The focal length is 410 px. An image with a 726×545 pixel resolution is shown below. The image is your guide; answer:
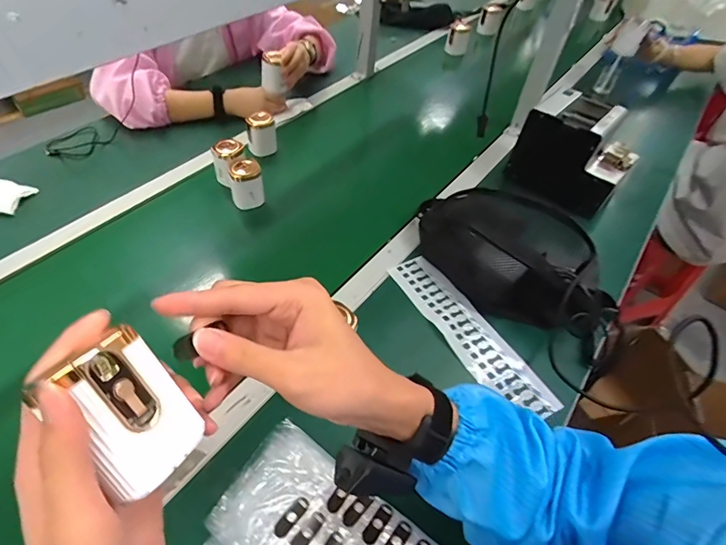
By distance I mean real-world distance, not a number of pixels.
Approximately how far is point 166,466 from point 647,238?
130.9 cm

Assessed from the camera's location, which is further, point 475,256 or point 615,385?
point 615,385

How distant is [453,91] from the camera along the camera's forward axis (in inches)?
57.22

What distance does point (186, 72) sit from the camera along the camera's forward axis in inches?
41.95

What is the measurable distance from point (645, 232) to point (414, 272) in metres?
0.81

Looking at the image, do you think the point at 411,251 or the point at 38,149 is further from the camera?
the point at 38,149

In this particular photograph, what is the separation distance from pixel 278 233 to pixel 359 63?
63.3 centimetres

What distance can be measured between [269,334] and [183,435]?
0.293 feet

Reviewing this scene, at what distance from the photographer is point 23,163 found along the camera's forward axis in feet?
2.59

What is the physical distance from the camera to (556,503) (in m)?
0.34

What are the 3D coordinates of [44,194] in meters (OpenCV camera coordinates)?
(-0.616, -0.151, 0.739)

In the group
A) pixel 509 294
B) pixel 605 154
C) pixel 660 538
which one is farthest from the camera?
pixel 605 154

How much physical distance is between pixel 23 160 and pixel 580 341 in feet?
3.52

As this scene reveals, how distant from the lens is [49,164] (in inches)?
31.26

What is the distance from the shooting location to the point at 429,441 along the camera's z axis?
0.30m

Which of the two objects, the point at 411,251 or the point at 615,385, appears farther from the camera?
the point at 615,385

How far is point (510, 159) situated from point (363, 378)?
27.52 inches

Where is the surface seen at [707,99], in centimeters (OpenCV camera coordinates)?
(96.6, -49.0, 127.5)

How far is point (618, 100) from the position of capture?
129.8cm

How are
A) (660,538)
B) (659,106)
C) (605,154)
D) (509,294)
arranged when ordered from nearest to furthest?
(660,538), (509,294), (605,154), (659,106)

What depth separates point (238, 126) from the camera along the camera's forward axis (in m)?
0.89

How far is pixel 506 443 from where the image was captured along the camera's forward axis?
1.097 ft

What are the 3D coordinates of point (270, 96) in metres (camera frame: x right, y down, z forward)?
(-0.217, -0.410, 0.943)
